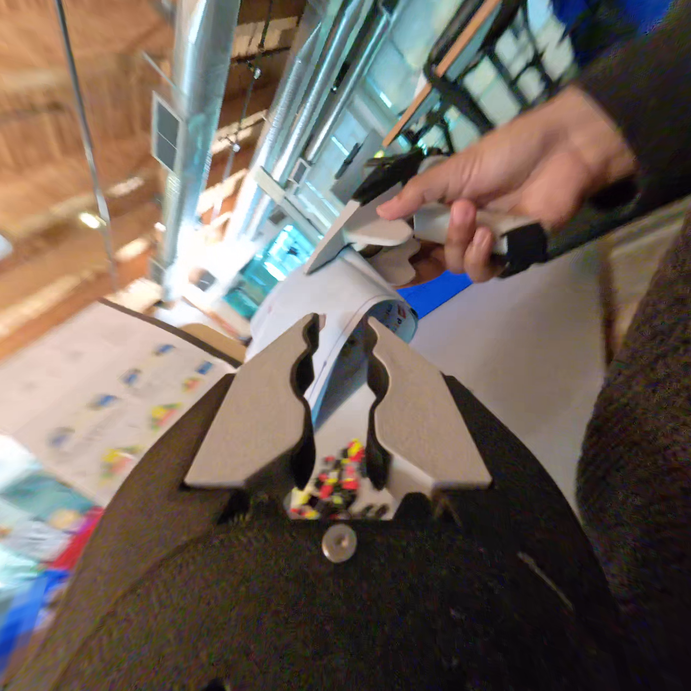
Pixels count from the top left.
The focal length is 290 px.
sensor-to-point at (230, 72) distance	383cm
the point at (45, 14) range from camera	204cm
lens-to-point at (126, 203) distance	404cm
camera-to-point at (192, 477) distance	6cm
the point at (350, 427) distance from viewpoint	44cm
